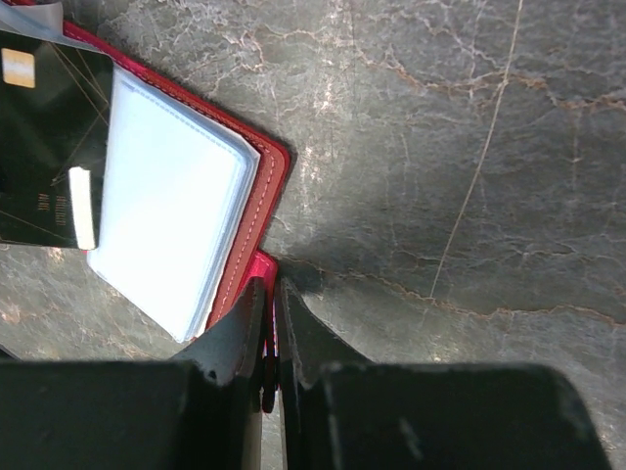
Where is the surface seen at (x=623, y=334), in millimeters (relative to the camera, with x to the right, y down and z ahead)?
(76, 24, 110)

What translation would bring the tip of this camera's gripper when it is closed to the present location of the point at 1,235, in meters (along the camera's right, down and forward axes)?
(-0.109, -0.018, 0.007)

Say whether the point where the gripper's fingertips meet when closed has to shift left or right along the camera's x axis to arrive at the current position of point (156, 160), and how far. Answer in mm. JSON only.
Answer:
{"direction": "left", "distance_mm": 40}

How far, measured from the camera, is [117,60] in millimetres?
138

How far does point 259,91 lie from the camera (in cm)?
12.3

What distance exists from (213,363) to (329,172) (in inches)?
2.71

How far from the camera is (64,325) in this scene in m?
0.25

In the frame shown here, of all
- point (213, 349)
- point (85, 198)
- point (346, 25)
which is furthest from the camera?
point (85, 198)

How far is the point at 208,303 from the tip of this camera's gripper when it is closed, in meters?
0.03

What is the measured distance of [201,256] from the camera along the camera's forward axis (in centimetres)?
15.0

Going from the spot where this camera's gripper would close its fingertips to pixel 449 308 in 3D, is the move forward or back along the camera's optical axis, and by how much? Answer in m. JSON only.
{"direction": "back", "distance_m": 0.021}

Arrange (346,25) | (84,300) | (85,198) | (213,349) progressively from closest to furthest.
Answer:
(213,349) → (346,25) → (85,198) → (84,300)

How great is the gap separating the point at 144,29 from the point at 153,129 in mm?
31

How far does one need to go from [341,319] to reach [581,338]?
0.223ft

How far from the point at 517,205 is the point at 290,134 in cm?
6.3

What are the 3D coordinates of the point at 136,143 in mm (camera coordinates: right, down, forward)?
(-62, -32, 143)

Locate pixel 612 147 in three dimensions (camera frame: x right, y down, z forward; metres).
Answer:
(0.063, -0.018, 0.094)

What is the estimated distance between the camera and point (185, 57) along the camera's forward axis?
5.06 inches

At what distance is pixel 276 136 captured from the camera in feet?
0.42

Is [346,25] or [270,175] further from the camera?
[270,175]

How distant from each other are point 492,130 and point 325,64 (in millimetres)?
45

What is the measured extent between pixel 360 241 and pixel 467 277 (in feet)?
0.10

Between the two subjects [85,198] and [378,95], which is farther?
[85,198]

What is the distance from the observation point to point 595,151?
9.6 cm

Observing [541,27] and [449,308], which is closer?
[541,27]

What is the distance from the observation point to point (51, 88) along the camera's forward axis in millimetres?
134

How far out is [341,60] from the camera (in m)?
0.11
